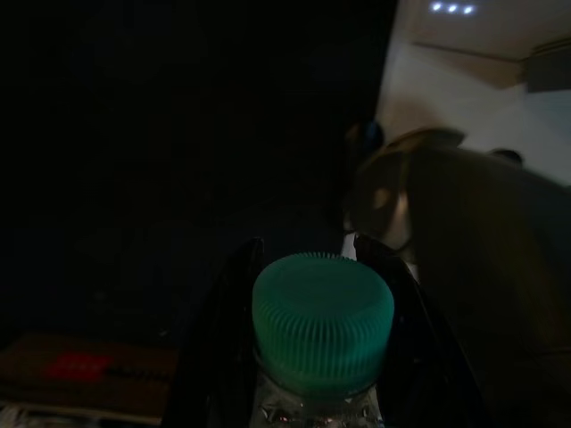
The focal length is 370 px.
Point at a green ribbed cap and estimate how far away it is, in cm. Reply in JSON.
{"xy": [324, 308], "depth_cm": 6.9}
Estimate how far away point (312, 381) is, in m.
0.064
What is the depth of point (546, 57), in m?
0.552
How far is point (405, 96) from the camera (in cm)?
61.3
